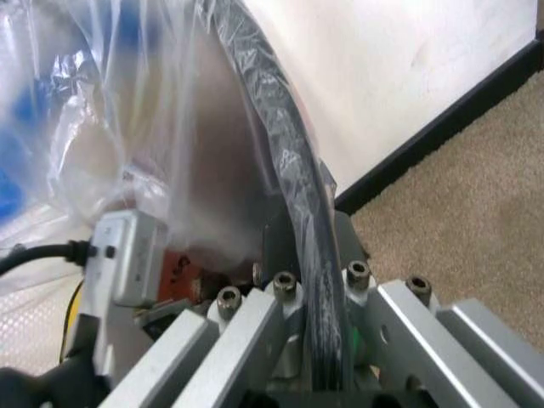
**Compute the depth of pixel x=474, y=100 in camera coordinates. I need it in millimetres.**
The depth is 468 millimetres.

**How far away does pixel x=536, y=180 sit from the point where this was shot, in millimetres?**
Roughly 399 millimetres from the viewpoint.

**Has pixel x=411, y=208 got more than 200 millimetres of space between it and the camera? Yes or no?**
yes

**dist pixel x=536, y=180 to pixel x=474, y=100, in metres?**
Best guess: 0.134 metres.

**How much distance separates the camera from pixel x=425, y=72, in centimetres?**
Close to 43.1 centimetres.

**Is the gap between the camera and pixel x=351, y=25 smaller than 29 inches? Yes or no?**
yes

